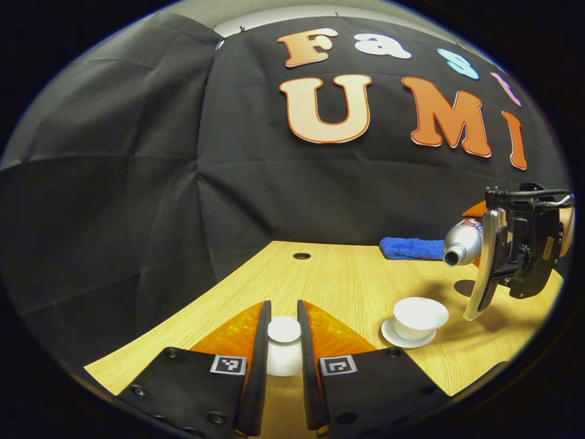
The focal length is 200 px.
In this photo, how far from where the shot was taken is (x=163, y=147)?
46.0 cm

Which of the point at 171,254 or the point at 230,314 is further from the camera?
the point at 171,254

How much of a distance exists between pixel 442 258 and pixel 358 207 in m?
0.344

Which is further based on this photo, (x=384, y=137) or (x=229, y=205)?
(x=229, y=205)

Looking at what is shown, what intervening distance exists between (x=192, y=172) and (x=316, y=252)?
529 millimetres

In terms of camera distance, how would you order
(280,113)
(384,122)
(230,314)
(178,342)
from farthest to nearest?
(280,113)
(384,122)
(230,314)
(178,342)

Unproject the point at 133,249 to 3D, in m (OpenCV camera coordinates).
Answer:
(-0.432, 0.091, 0.394)

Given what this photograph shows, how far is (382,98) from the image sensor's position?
47.8cm

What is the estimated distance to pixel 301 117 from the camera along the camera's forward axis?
57.3cm

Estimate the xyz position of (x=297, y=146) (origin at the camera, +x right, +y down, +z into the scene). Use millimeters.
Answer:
(20, -272, 601)

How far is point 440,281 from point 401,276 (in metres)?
0.113

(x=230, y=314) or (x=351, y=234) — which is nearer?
(x=230, y=314)

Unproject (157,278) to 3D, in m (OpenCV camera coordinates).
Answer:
(-0.412, 0.207, 0.468)

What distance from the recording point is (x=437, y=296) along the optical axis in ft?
0.953

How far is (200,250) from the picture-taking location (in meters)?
0.672

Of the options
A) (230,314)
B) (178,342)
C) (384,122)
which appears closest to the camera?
(178,342)

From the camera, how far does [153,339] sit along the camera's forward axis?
0.160m

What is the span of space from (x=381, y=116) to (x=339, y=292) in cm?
59.6

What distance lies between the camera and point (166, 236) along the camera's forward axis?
51.2 cm

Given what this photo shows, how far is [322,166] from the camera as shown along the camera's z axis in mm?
605

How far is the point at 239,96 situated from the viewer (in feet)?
1.892

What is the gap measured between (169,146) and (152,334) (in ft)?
1.899

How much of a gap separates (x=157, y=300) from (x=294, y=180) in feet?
2.084
